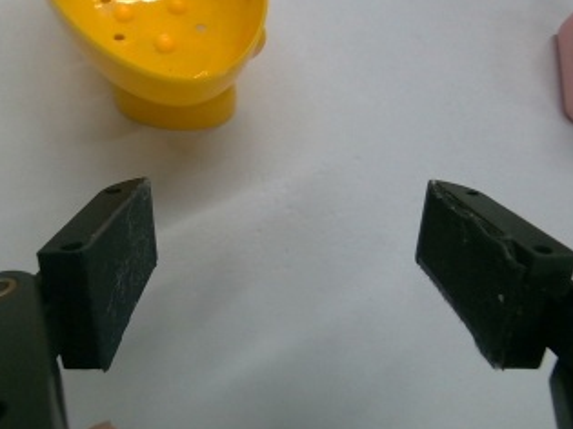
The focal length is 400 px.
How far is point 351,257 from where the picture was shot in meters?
0.15

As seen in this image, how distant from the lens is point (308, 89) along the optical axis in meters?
0.19

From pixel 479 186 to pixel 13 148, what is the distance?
0.20 metres

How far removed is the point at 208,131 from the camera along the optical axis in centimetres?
16.4

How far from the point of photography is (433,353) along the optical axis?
14.7 centimetres

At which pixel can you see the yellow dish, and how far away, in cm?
[173, 51], 14.7 cm

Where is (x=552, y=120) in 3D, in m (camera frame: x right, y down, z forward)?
(0.141, -0.050, 0.218)

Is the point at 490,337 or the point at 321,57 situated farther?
the point at 321,57

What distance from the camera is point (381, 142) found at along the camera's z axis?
18.3cm

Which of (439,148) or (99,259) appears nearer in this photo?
(99,259)

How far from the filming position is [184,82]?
0.11 metres

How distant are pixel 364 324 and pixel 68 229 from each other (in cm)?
10.6

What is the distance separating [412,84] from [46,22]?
0.17 m

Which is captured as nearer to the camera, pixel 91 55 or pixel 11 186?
pixel 91 55

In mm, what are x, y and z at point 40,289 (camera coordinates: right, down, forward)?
(-46, 14, 71)

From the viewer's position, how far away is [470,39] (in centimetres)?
23.2

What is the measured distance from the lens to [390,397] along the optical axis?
0.14m

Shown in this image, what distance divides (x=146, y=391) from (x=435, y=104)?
0.18 metres
